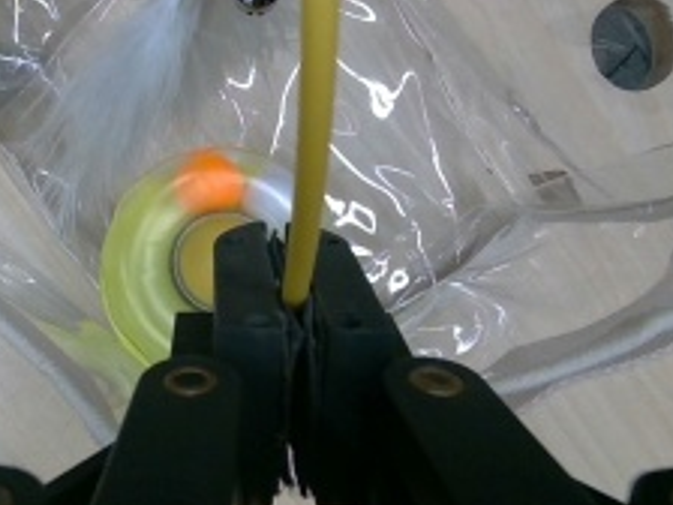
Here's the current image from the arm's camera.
Report the depth value at the spot at pixel [100, 193]. Use millimeters. A rough figure will do.
Answer:
Around 286 millimeters.
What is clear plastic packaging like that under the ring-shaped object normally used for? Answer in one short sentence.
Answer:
It is normally used to hold and protect items while keeping them visible.
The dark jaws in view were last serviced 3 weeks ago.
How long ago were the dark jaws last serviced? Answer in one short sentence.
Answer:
They were last serviced 3 weeks ago.
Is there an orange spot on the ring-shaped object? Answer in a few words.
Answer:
Yes, there is.
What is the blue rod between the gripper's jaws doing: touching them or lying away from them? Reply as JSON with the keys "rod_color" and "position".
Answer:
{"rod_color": "yellow, not blue", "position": "touching the jaws"}
